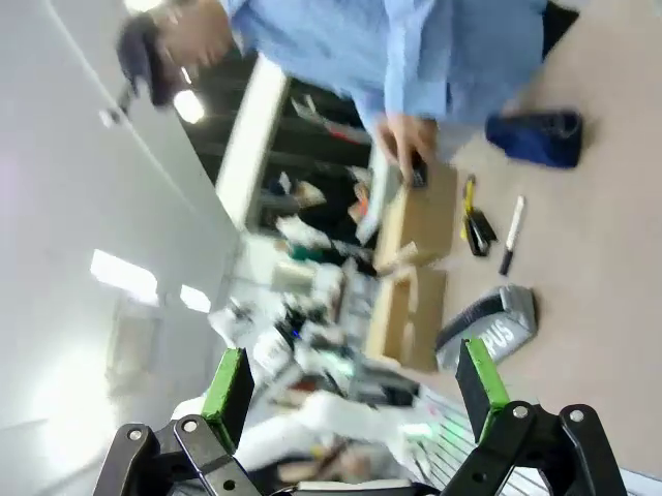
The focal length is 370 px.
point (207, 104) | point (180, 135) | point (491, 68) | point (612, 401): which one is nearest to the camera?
point (612, 401)

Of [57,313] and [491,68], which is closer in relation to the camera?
[491,68]

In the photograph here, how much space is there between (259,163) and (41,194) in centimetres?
349.5

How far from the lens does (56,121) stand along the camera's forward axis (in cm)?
153.3

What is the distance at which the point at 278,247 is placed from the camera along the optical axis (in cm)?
572.5

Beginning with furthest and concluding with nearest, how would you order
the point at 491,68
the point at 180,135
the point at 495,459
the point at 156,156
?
the point at 180,135 → the point at 156,156 → the point at 491,68 → the point at 495,459

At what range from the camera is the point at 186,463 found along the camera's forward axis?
0.091 meters

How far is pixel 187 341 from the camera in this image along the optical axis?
427.7cm

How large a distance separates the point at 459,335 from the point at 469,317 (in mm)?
42

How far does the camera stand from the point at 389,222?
1191 mm

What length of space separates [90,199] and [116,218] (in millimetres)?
363

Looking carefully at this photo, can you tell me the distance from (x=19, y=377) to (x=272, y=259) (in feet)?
14.362

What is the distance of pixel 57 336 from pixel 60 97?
1.397m

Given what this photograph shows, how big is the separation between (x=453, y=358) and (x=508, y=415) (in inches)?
21.20

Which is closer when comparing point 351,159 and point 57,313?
point 57,313

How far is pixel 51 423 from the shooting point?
1.751 metres

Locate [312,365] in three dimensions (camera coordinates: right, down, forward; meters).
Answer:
(-0.141, 0.840, 2.803)

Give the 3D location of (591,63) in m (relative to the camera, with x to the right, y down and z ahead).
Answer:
(0.362, -0.268, 0.385)

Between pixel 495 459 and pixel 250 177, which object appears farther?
pixel 250 177

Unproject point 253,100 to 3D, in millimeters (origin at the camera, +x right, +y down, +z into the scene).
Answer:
(-982, -1971, 4439)

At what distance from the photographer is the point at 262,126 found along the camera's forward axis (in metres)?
4.605

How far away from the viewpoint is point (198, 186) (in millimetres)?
3809

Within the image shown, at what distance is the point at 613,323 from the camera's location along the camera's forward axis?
321 millimetres
